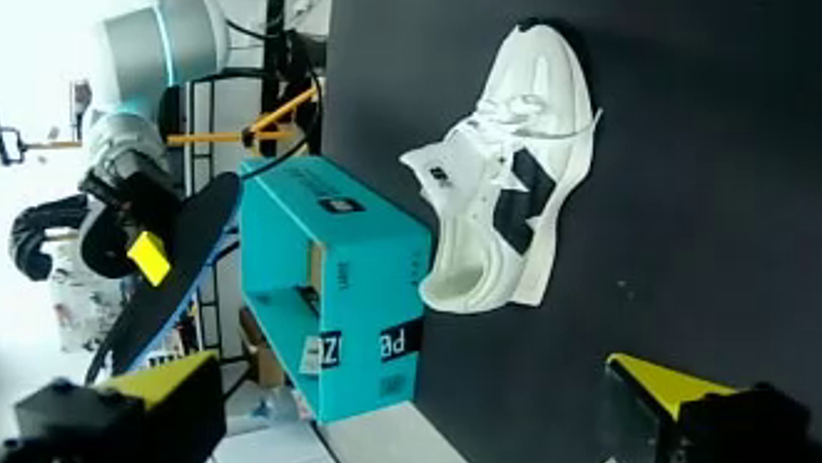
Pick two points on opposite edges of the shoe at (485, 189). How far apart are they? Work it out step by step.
True size ≈ 27.9 cm
Opposite edges: (442, 310), (545, 26)
Size in pixels = sqrt((545 - 442)^2 + (310 - 26)^2) = 302 px
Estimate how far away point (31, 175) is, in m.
2.719
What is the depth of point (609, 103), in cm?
44.2
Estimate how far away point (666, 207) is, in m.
0.398
